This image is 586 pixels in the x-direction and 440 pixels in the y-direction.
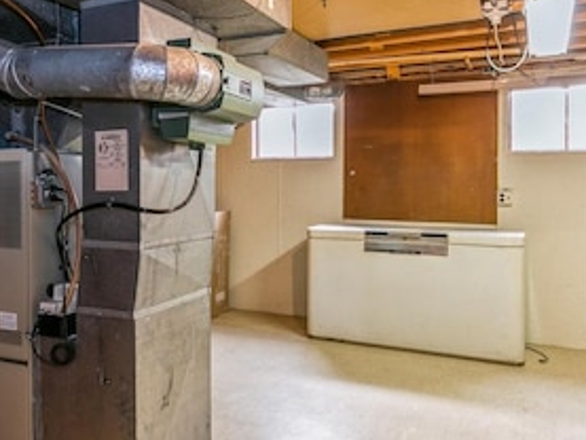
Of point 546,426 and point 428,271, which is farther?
point 428,271

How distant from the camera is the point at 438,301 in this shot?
4.95 meters

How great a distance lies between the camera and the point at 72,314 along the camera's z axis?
224 cm

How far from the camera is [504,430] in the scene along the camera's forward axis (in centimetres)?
360

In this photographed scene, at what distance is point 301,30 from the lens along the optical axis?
3694 mm

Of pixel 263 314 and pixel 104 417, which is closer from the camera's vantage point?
pixel 104 417

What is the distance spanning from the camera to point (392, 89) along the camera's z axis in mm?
5587

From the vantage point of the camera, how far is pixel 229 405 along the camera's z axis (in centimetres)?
360

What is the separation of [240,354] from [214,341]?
356mm

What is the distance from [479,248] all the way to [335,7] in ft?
7.77

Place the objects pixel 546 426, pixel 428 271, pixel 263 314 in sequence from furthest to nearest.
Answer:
pixel 263 314 → pixel 428 271 → pixel 546 426

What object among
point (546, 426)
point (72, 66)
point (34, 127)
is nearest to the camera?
point (72, 66)

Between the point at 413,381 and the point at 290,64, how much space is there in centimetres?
225

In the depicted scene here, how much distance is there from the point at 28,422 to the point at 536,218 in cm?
440

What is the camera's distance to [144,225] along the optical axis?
7.22 ft

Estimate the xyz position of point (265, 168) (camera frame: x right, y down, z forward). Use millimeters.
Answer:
(-315, -528, 5989)

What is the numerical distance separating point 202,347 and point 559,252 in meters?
3.67

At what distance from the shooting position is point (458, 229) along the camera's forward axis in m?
5.42

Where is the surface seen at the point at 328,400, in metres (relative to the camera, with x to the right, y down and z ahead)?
(0.17, 1.09, 3.80)

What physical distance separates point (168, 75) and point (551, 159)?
165 inches

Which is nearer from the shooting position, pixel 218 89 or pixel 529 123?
pixel 218 89

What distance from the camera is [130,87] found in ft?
6.30

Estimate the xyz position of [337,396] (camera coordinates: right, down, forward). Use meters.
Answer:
(0.23, 1.08, 3.89)
